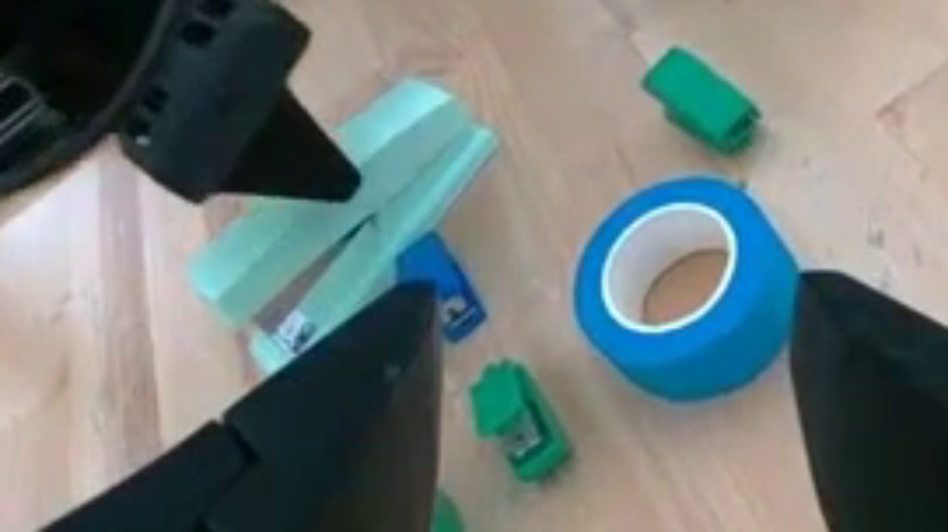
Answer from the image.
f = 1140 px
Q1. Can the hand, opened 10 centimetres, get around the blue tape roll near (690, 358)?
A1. yes

